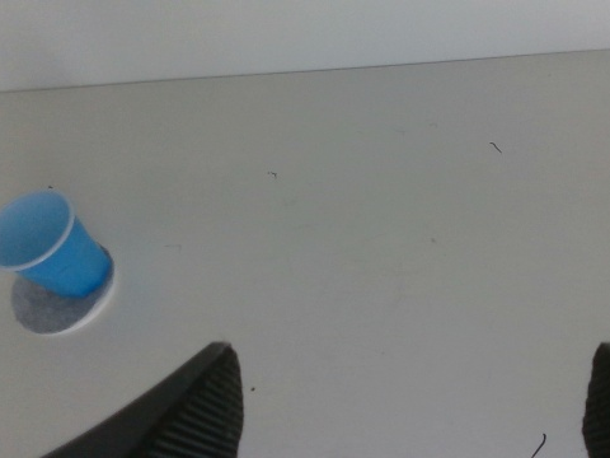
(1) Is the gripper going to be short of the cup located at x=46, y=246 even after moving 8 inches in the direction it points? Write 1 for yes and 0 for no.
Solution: 1
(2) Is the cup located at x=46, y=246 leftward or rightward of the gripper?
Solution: left
